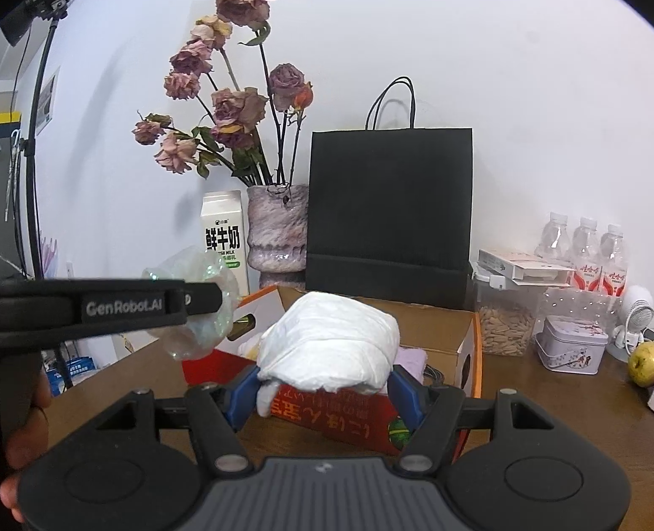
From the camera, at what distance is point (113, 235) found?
918 millimetres

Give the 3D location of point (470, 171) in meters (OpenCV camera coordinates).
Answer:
(0.189, -0.129, 0.375)

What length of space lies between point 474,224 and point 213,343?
18.53 inches

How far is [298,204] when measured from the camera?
20.11 inches

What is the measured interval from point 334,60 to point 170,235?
0.61 metres

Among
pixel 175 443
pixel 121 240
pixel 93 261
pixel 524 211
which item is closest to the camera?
pixel 175 443

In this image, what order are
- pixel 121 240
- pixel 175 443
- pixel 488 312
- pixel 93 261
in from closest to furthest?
pixel 175 443
pixel 488 312
pixel 121 240
pixel 93 261

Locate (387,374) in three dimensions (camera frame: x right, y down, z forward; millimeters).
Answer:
(25, 44, 120)

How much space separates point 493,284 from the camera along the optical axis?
389mm

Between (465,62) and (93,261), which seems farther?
(93,261)

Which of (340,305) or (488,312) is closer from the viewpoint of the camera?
(340,305)

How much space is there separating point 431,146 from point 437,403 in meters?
0.40

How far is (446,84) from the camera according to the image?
46.3 cm

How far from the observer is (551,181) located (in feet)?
1.40

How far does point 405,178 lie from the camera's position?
1.399 ft

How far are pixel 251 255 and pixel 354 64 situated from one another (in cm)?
41.9

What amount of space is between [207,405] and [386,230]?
405 mm

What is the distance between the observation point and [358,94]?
1.735 ft

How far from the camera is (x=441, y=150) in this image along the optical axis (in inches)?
15.38

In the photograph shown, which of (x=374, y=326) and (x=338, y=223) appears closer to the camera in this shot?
(x=374, y=326)

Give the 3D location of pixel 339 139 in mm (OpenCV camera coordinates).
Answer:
(19, -197, 462)

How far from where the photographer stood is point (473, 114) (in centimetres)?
45.8

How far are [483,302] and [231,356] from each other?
1.147ft
